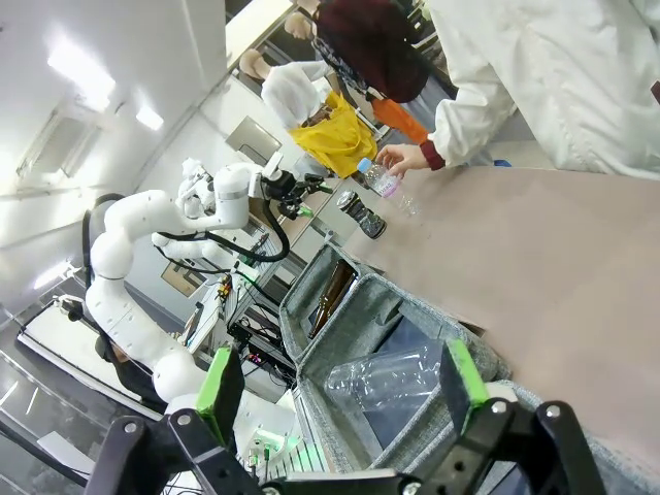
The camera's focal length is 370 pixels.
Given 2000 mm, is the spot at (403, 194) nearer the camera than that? Yes
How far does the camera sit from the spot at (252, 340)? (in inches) Approx. 97.1 in
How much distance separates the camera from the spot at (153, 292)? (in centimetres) Approx. 553.6 cm
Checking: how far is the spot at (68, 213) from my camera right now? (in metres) Approx. 3.290 m
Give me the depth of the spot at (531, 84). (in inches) Approx. 19.1 in
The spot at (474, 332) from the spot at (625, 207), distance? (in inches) Approx. 10.4 in
